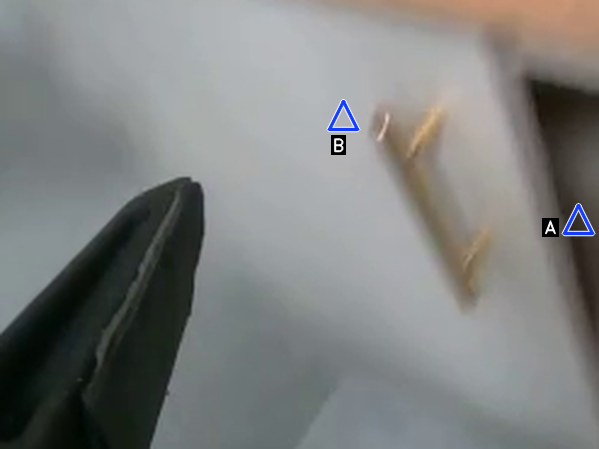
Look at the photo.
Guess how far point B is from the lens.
Roughly 37.4 cm.

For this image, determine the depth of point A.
55.0 cm from the camera.

